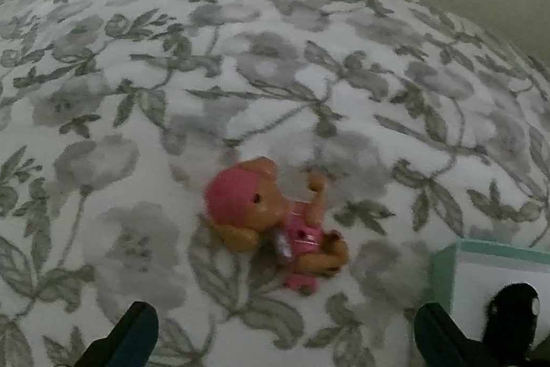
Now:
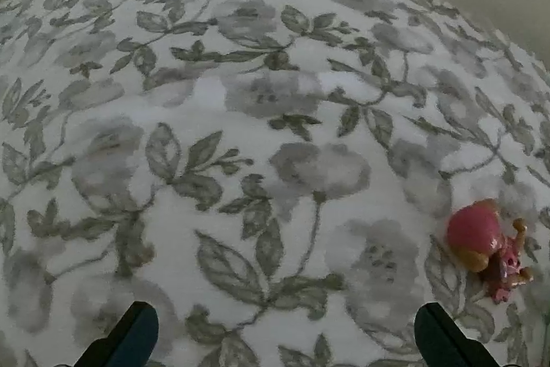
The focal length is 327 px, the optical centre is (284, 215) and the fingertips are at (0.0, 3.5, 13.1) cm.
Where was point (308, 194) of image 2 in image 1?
[77, 189]
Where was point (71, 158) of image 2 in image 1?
out of view
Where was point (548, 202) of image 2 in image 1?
[405, 154]
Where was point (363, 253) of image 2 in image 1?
[117, 242]
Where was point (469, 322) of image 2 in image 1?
[256, 321]
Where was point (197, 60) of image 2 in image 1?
[27, 85]
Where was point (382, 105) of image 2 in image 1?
[169, 85]
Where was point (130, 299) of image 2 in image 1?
out of view
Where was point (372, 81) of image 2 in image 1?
[158, 63]
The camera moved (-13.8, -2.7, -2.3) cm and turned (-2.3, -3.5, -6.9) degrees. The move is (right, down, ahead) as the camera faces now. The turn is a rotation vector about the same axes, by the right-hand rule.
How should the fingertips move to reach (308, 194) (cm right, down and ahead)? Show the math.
Same point in image 1: (77, 189)
Lens distortion: too large to triangulate
Estimated depth ≈ 21.4 cm
Right of the camera = (x - centre x) × depth / focal length = (308 - 284) × 21.4 / 327 = 1.6 cm
Down from the camera = (y - centre y) × depth / focal length = (194 - 215) × 21.4 / 327 = -1.4 cm
Offset = (right, down, depth) - fingertips = (1.6, -1.4, 21.4) - (0.0, 3.5, 13.1) = (1.6, -4.9, 8.3) cm
Is that point where the fingertips would close? no
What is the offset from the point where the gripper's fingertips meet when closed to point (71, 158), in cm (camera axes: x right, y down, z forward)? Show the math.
Same point in image 1: out of view, so can't triangulate
Estimated depth ≈ 20.9 cm
Right of the camera ≈ -16.3 cm
Down from the camera ≈ -4.3 cm
Offset = (right, down, depth) - fingertips = (-16.3, -4.3, 20.9) - (0.0, 3.5, 13.1) = (-16.3, -7.8, 7.8) cm
Is that point where the fingertips would close? no
